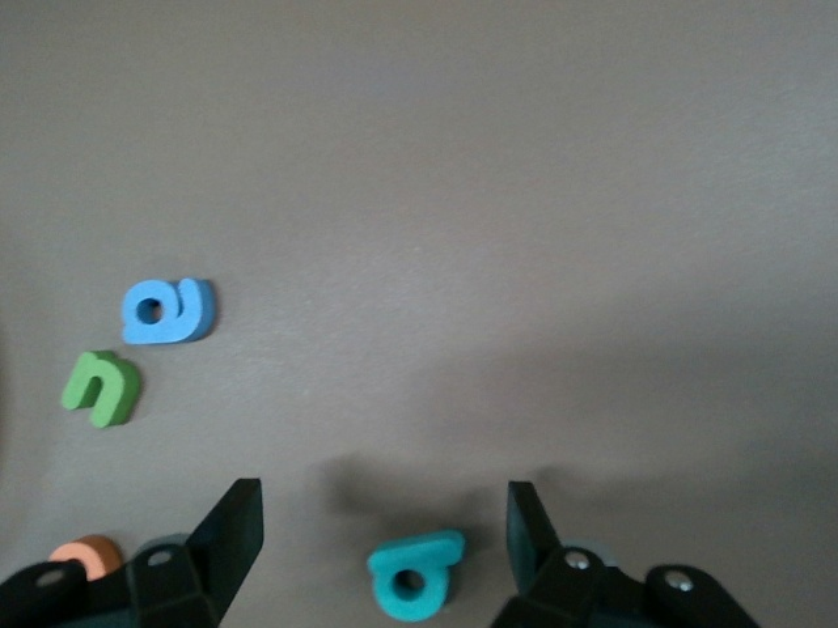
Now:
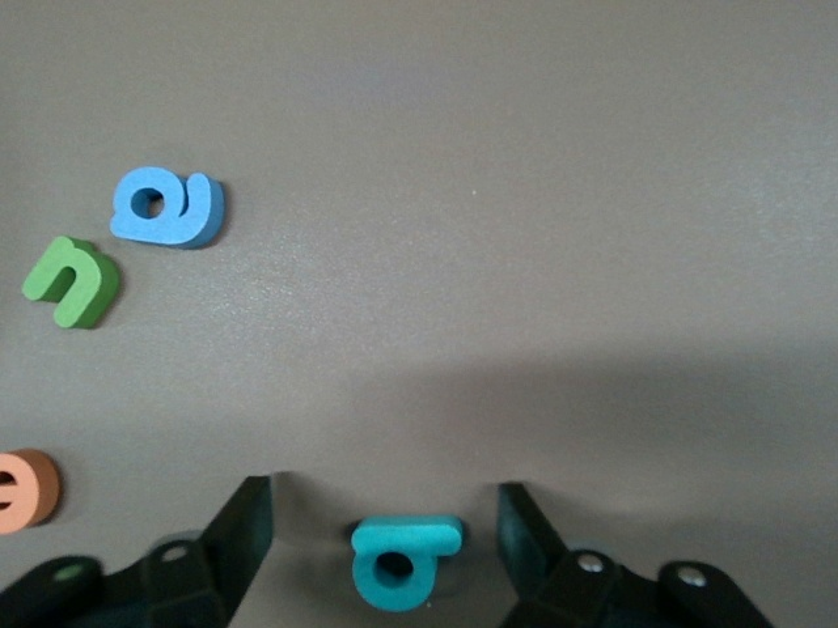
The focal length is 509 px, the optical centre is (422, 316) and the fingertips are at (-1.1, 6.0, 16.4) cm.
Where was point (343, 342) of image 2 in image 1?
[333, 396]
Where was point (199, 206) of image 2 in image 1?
[192, 305]
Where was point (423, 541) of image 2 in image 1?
[429, 556]
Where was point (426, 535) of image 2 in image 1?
[430, 551]
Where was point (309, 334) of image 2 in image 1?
[303, 395]
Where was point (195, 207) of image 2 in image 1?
[189, 307]
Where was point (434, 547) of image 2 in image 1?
[438, 560]
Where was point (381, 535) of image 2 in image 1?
[392, 557]
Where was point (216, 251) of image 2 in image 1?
[214, 339]
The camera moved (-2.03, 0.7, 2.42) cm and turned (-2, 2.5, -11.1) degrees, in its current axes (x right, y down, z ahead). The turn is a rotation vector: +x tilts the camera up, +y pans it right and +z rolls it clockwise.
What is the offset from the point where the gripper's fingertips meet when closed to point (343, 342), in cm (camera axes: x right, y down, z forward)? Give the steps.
Match in image 1: (333, 396)
Lens distortion: small
Without the rotation = (333, 396) rotated by (2, -2.5, 11.1) degrees = (298, 358)
Shift in x = 298 - 343 = -45 px
Pixels from centre = 298 - 422 = -124 px
Depth = (focal length · move right - pixels from centre · move ahead) / shift = (509 · (-2.03) - (-124) · 2.42) / (-45) = (-1033.27 - (-300.08)) / (-45) = -733.19 / (-45) = 16.3 cm
Right of the camera = (x - centre x) · depth / focal length = (343 - 422) · 16.3 / 509 = -2.5 cm
Down from the camera = (y - centre y) · depth / focal length = (342 - 316) · 16.3 / 509 = 0.8 cm
Offset = (right, down, depth) - fingertips = (-2.5, 0.8, 16.3) - (-1.1, 6.0, 16.4) = (-1.4, -5.2, -0.1) cm
Would the fingertips close on that exact spot? no
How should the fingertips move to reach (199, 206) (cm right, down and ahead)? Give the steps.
Match in image 1: (192, 305)
Lens distortion: small
Without the rotation = (192, 305) rotated by (2, -2.5, 11.1) degrees = (172, 240)
Shift in y = 240 - 206 = 34 px
Pixels from centre = 240 - 316 = -76 px
Depth = (focal length · move down - pixels from centre · move ahead) / shift = (509 · 0.7 - (-76) · 2.42) / 34 = (356.3 - (-183.92)) / 34 = 540.22 / 34 = 15.9 cm
Right of the camera = (x - centre x) · depth / focal length = (199 - 422) · 15.9 / 509 = -7.0 cm
Down from the camera = (y - centre y) · depth / focal length = (206 - 316) · 15.9 / 509 = -3.4 cm
Offset = (right, down, depth) - fingertips = (-7.0, -3.4, 15.9) - (-1.1, 6.0, 16.4) = (-5.9, -9.4, -0.5) cm
Would the fingertips close on that exact spot? no
